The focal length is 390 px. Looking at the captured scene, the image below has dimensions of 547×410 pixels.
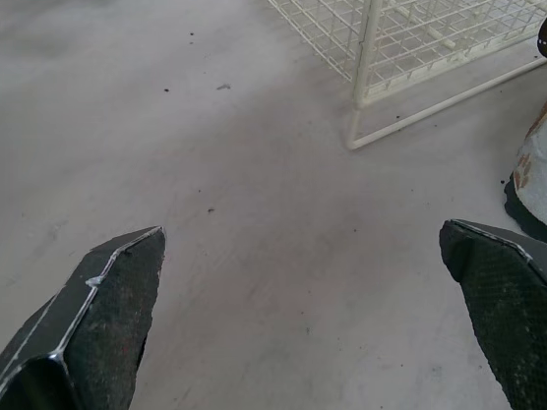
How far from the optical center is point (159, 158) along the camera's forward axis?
208 millimetres

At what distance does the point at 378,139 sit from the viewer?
0.21m

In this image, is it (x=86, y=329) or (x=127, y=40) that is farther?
(x=127, y=40)

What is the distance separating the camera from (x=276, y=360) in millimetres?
152

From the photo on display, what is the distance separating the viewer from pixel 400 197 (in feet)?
0.61

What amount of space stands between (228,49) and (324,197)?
131 mm

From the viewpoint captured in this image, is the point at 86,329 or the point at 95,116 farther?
the point at 95,116

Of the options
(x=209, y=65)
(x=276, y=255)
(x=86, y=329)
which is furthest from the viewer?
(x=209, y=65)

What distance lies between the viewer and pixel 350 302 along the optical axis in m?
0.16

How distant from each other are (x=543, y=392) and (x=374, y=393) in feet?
0.28

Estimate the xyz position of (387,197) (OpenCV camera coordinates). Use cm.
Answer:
(5.5, -0.4, 18.7)

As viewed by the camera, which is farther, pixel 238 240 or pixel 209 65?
pixel 209 65

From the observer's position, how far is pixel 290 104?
22.4cm

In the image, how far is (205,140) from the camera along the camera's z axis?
21.4 cm

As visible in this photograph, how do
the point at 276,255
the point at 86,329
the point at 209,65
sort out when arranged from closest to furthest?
1. the point at 86,329
2. the point at 276,255
3. the point at 209,65

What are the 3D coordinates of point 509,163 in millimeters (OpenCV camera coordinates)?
(119, -21, 192)

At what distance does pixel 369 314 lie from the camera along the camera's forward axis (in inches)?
6.23

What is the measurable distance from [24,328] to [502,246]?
0.289 feet

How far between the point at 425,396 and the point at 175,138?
0.564 feet

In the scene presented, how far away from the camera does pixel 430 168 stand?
0.19 metres

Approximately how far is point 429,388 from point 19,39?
33.1 centimetres

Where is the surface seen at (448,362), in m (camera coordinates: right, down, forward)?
(0.066, 0.060, 0.147)

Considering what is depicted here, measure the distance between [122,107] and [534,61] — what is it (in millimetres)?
252
